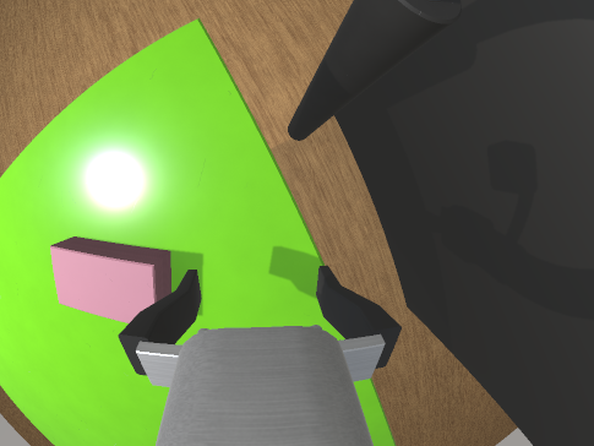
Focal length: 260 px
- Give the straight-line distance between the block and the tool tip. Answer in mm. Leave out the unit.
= 106
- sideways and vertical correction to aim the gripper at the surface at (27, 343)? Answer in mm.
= 300 left; 150 down
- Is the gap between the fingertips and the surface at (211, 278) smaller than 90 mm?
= yes
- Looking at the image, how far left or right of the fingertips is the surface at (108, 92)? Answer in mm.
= 120 left
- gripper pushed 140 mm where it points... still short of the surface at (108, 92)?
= no
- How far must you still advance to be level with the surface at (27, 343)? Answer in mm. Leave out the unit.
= 37
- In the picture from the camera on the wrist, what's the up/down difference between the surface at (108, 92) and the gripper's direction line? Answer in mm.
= 116 up
